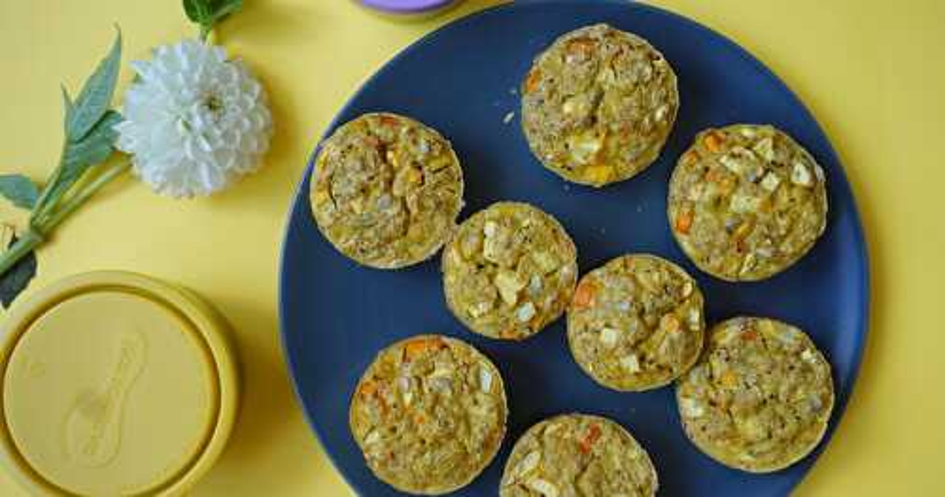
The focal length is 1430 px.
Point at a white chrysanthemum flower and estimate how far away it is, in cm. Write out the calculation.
Location: (193, 119)
Edge pixels: (191, 40), (195, 193)
Size in pixels = √((195 − 191)² + (193 − 40)²) = 153 px
Real size ≈ 6.8 cm
Depth = focal length × real size ÷ size in pixels = 1430 × 6.8 ÷ 153 = 63.6 cm
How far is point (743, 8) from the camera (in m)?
0.67
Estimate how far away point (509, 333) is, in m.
0.63
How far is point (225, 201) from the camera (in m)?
0.68
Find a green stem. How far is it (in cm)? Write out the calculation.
Location: (82, 197)
Edge pixels: (42, 229), (129, 163)
Size in pixels = √((129 − 42)² + (229 − 163)²) = 109 px
Real size ≈ 5.2 cm
Depth = focal length × real size ÷ size in pixels = 1430 × 5.2 ÷ 109 = 68.2 cm
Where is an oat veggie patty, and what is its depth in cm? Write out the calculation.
Location: (598, 104)
Edge pixels: (550, 169), (647, 42)
Size in pixels = √((647 − 550)² + (169 − 42)²) = 160 px
Real size ≈ 7.0 cm
Depth = focal length × real size ÷ size in pixels = 1430 × 7.0 ÷ 160 = 62.6 cm
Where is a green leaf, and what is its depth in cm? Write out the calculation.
Location: (95, 95)
Edge pixels: (72, 140), (120, 31)
Size in pixels = √((120 − 72)² + (140 − 31)²) = 119 px
Real size ≈ 5.6 cm
Depth = focal length × real size ÷ size in pixels = 1430 × 5.6 ÷ 119 = 67.3 cm
